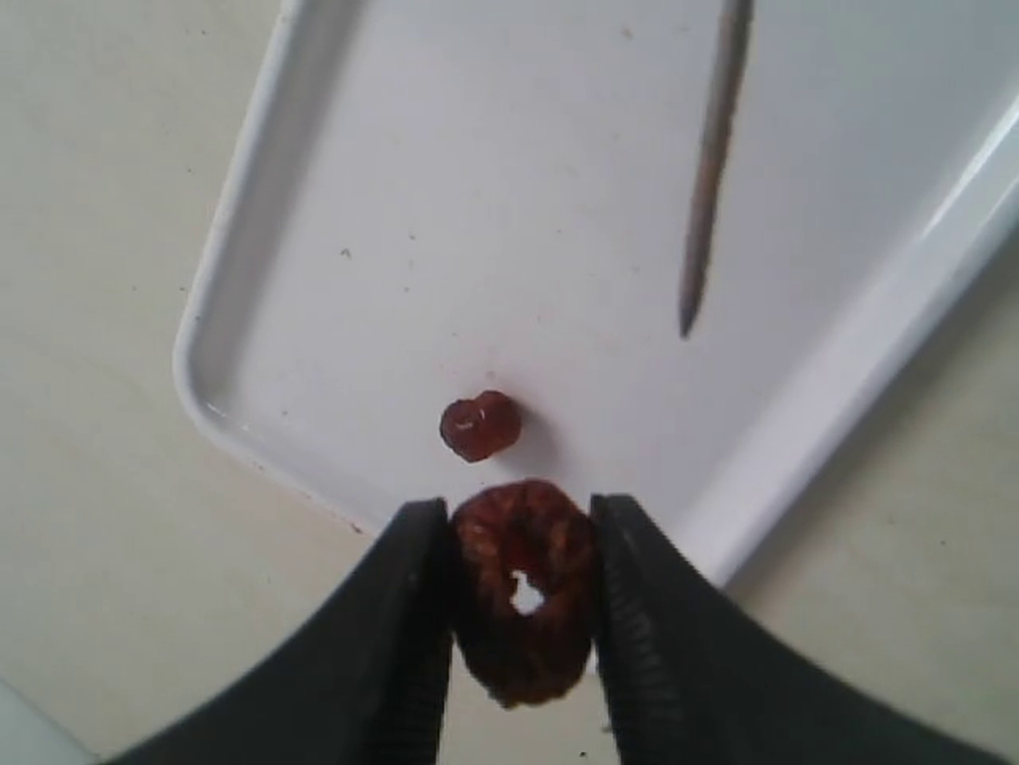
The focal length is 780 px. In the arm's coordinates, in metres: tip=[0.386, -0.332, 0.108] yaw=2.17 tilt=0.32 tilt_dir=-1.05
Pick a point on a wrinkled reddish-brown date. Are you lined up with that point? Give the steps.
Wrinkled reddish-brown date: at (521, 526)
Going straight down, the gripper lands at: (517, 555)
Offset right in the picture ~ 0.003 m
Offset up in the picture ~ 0.009 m
Picture right, in the arm's axes = (cos(yaw), sin(yaw)) = (cos(2.17), sin(2.17)) = (-0.564, 0.826)
Picture up, in the arm's axes = (-sin(yaw), cos(yaw)) = (-0.826, -0.564)
Move = offset right * picture right + offset up * picture up = 0.003 * (-0.564, 0.826) + 0.009 * (-0.826, -0.564) = (-0.009, -0.003) m
New position = tip + move = (0.386, -0.332) + (-0.009, -0.003) = (0.377, -0.335) m
Length of the move = sqrt((-0.009)**2 + (-0.003)**2) = 0.009 m
Lined up (within 0.02 m)? 0.009 < 0.02, so yes
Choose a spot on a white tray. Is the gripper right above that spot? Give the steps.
White tray: at (451, 215)
Going straight down, the gripper lands at: (517, 555)
Offset right in the picture ~ -0.057 m
Offset up in the picture ~ 0.029 m
Picture right, in the arm's axes = (cos(yaw), sin(yaw)) = (cos(2.17), sin(2.17)) = (-0.564, 0.826)
Picture up, in the arm's axes = (-sin(yaw), cos(yaw)) = (-0.826, -0.564)
Move = offset right * picture right + offset up * picture up = -0.057 * (-0.564, 0.826) + 0.029 * (-0.826, -0.564) = (0.008, -0.063) m
New position = tip + move = (0.386, -0.332) + (0.008, -0.063) = (0.394, -0.395) m
Length of the move = sqrt(0.008**2 + (-0.063)**2) = 0.064 m
Lined up (within 0.02 m)? 0.064 >= 0.02, so no
